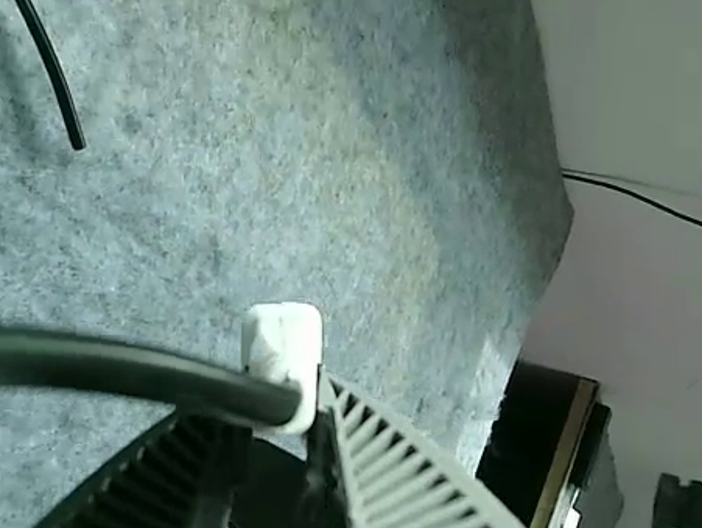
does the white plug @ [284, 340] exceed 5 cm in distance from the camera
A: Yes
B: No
A
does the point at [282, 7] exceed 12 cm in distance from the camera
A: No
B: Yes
B
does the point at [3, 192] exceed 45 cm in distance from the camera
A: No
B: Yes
A
